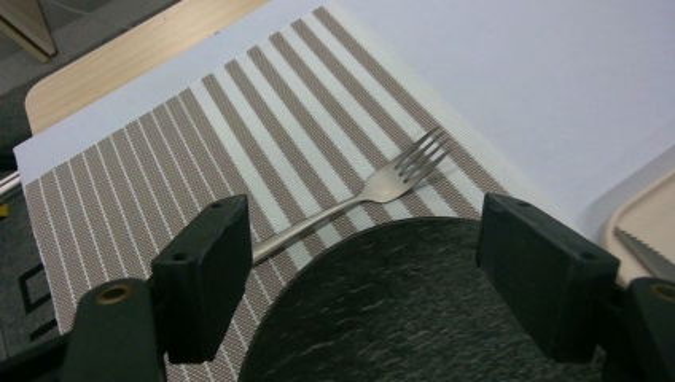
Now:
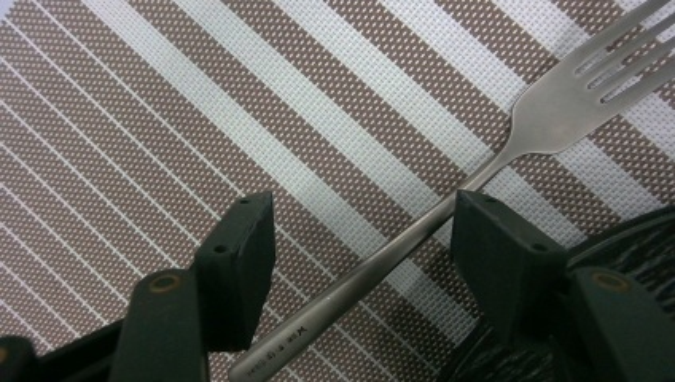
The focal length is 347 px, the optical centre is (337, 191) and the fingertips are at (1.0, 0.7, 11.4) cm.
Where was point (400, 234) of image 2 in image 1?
[299, 223]
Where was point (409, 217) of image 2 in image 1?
[304, 216]
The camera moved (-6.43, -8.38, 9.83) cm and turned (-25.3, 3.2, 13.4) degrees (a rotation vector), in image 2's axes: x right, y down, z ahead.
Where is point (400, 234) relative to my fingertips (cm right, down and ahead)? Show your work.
In image 1: (299, 223)
Lens distortion: small
With the camera's turn undone = (299, 223) rotated by (25.3, -3.2, -13.4) degrees = (267, 77)
Shift in y = 77 - 234 = -157 px
Pixels from centre = 77 - 191 = -114 px
Depth = (focal length * move down - pixels from centre * move ahead) / shift = (347 * (-8.38) - (-114) * 9.83) / (-157) = (-2907.86 - (-1120.62)) / (-157) = -1787.24 / (-157) = 11.4 cm
Right of the camera = (x - centre x) * depth / focal length = (400 - 337) * 11.4 / 347 = 2.1 cm
Down from the camera = (y - centre y) * depth / focal length = (234 - 191) * 11.4 / 347 = 1.4 cm
Offset = (right, down, depth) - fingertips = (2.1, 1.4, 11.4) - (1.0, 0.7, 11.4) = (1.1, 0.7, 0.0) cm
Is that point where the fingertips would close? yes
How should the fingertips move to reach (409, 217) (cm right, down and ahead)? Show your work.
In image 1: (304, 216)
Lens distortion: small
With the camera's turn undone = (304, 216) rotated by (25.3, -3.2, -13.4) degrees = (270, 68)
Shift in y = 68 - 217 = -149 px
Pixels from centre = 68 - 191 = -123 px
Depth = (focal length * move down - pixels from centre * move ahead) / shift = (347 * (-8.38) - (-123) * 9.83) / (-149) = (-2907.86 - (-1209.09)) / (-149) = -1698.77 / (-149) = 11.4 cm
Right of the camera = (x - centre x) * depth / focal length = (409 - 337) * 11.4 / 347 = 2.4 cm
Down from the camera = (y - centre y) * depth / focal length = (217 - 191) * 11.4 / 347 = 0.9 cm
Offset = (right, down, depth) - fingertips = (2.4, 0.9, 11.4) - (1.0, 0.7, 11.4) = (1.4, 0.2, 0.0) cm
Is that point where the fingertips would close? yes
